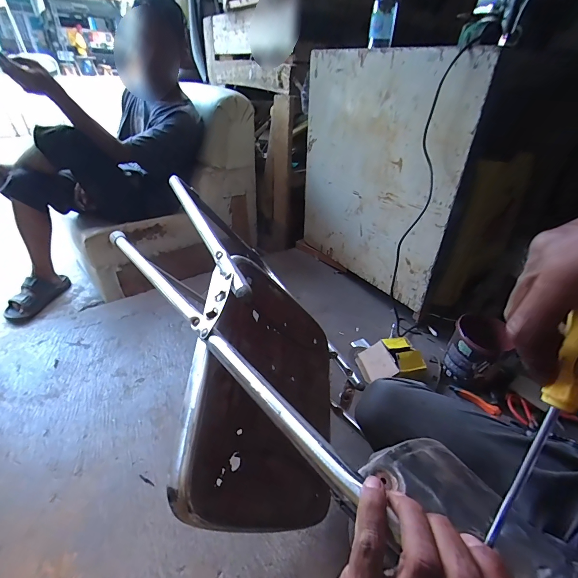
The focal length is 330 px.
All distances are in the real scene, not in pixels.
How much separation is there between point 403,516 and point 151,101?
1.35 meters

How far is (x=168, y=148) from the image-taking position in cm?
112.7

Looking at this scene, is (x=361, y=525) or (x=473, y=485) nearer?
(x=361, y=525)

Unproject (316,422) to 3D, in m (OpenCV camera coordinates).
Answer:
(0.053, 0.257, 0.628)

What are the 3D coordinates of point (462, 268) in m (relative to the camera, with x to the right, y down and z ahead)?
(0.582, -0.068, 1.094)

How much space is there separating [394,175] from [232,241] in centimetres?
49.0

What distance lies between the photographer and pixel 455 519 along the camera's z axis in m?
0.25

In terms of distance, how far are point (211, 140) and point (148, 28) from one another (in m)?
0.35

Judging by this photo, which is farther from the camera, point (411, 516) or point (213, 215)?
point (213, 215)

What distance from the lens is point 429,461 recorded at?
0.29 m

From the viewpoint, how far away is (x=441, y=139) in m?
0.78

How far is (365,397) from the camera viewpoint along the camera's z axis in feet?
1.73

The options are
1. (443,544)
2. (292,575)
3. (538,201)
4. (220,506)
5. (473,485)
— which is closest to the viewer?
(443,544)

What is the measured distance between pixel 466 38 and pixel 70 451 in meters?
1.30

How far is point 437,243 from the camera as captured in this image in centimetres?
88.0

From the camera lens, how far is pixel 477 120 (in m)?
0.70

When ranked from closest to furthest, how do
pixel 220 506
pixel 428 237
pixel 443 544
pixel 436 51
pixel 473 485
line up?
pixel 443 544 → pixel 473 485 → pixel 220 506 → pixel 436 51 → pixel 428 237

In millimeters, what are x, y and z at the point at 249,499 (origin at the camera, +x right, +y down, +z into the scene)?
(-50, 266, 412)

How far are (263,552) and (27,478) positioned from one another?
477mm

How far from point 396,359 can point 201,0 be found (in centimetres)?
176.0

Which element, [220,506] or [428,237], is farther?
[428,237]

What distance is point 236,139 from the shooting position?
47.57 inches

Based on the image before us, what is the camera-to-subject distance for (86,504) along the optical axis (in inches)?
23.64
